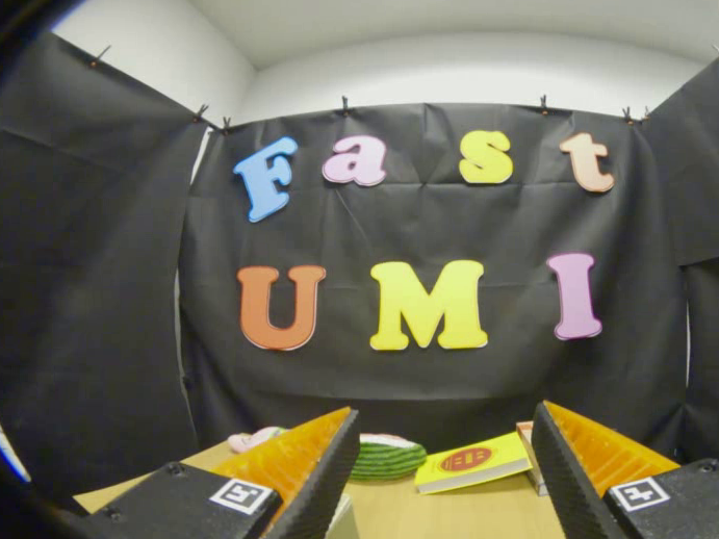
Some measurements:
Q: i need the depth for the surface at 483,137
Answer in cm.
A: Approx. 120 cm.
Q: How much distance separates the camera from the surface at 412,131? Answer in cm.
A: Approx. 130 cm.
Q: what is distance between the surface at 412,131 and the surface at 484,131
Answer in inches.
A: Approx. 12 in.
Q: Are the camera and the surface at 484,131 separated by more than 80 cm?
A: Yes.
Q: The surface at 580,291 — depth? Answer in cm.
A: Approx. 93 cm.
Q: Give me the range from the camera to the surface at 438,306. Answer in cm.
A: Approx. 104 cm.
